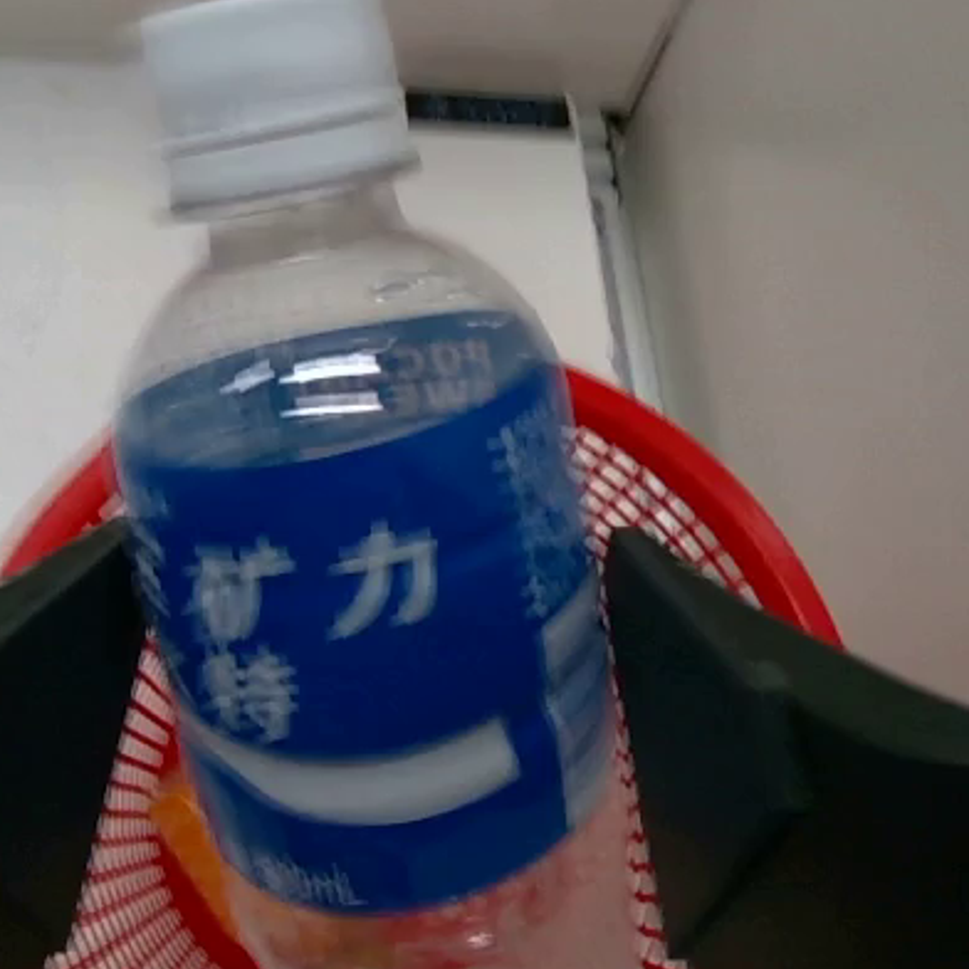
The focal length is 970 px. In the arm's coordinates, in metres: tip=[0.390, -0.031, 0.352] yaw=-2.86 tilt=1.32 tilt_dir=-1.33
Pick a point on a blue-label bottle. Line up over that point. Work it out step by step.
Blue-label bottle: pixel (349, 663)
Spot straight below the gripper: (377, 550)
Gap right in the image ≈ -0.006 m
Gap up in the image ≈ -0.023 m
Image right, in the arm's axes = (cos(yaw), sin(yaw)) = (cos(-2.86), sin(-2.86)) = (-0.961, -0.278)
Image up, in the arm's axes = (-sin(yaw), cos(yaw)) = (0.278, -0.961)
Move = gap right × image right + gap up × image up = -0.006 × (-0.961, -0.278) + (-0.023) × (0.278, -0.961) = (-0.001, 0.024) m
New position = tip + move = (0.390, -0.031) + (-0.001, 0.024) = (0.389, -0.007) m
Length of the move = √((-0.001)² + 0.024²) = 0.024 m
Lined up before the move (within 0.02 m)? 0.024 ≥ 0.02, so no
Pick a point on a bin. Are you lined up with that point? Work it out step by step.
Bin: pixel (718, 498)
Spot straight below the gripper: (377, 550)
Gap right in the image ≈ 0.121 m
Gap up in the image ≈ 0.064 m
Image right, in the arm's axes = (cos(yaw), sin(yaw)) = (cos(-2.86), sin(-2.86)) = (-0.961, -0.278)
Image up, in the arm's axes = (-sin(yaw), cos(yaw)) = (0.278, -0.961)
Move = gap right × image right + gap up × image up = 0.121 × (-0.961, -0.278) + 0.064 × (0.278, -0.961) = (-0.098, -0.095) m
New position = tip + move = (0.390, -0.031) + (-0.098, -0.095) = (0.292, -0.126) m
Length of the move = √((-0.098)² + (-0.095)²) = 0.136 m
Lined up (within 0.02 m)? 0.136 ≥ 0.02, so no
